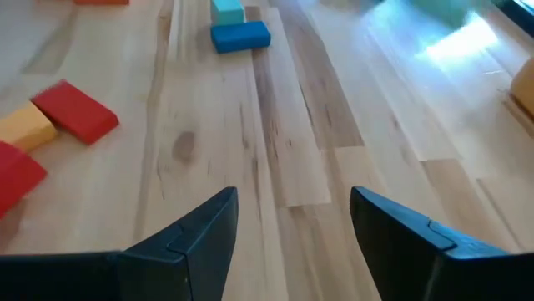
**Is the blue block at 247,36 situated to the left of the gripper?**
Yes

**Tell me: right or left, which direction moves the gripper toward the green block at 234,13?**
Left

